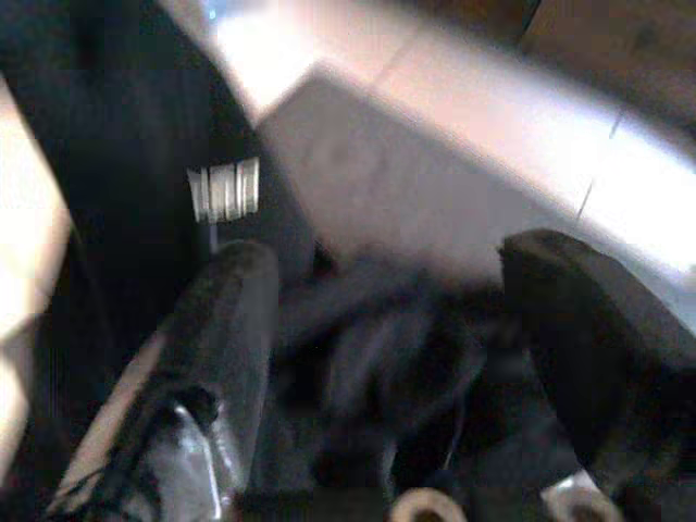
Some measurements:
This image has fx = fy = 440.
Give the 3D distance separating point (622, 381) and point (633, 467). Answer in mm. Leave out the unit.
12
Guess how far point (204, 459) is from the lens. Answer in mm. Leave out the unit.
61
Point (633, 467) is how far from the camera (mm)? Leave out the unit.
60
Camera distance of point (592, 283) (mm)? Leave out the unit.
69
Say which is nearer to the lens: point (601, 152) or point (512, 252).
point (512, 252)
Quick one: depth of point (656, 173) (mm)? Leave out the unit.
936
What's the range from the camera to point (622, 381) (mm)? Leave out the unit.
65
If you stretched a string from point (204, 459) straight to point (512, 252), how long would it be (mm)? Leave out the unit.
68
